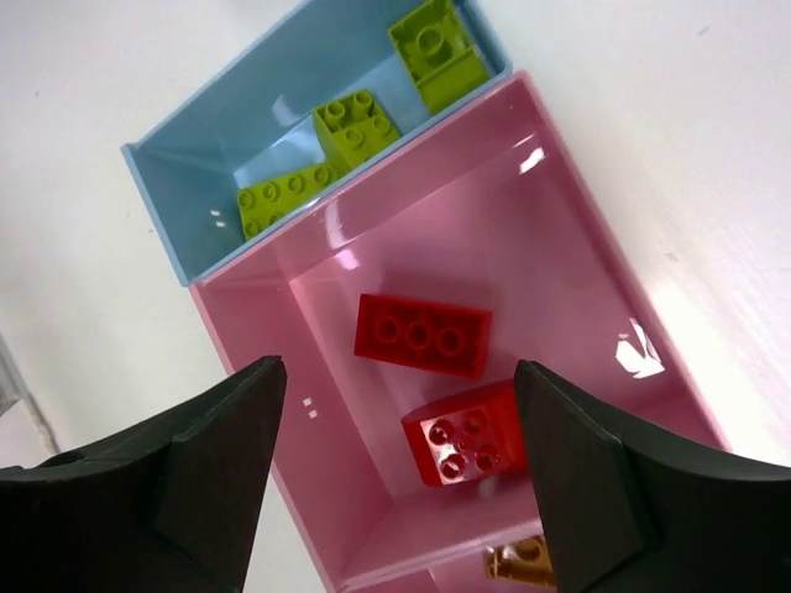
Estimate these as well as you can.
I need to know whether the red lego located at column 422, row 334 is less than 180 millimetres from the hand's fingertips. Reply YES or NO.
YES

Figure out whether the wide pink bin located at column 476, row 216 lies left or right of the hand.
Right

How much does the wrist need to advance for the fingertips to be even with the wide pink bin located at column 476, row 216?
111 millimetres

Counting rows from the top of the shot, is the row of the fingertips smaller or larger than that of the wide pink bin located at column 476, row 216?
Larger

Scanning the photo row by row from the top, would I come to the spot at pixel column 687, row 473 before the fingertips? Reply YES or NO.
NO

